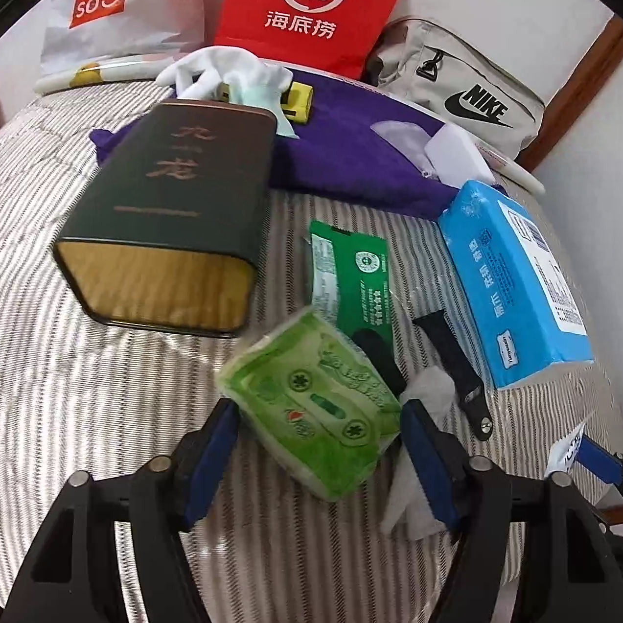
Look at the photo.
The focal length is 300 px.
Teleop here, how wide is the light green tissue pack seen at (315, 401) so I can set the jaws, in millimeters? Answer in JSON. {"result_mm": 55}
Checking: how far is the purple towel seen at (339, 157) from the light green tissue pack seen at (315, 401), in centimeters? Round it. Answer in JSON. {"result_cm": 16}
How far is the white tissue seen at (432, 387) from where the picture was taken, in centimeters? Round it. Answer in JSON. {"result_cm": 14}
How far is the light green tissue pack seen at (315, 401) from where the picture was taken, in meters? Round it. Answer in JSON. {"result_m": 0.12}
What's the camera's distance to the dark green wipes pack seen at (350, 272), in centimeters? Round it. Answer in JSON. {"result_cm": 18}
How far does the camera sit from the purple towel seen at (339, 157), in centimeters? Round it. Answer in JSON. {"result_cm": 18}
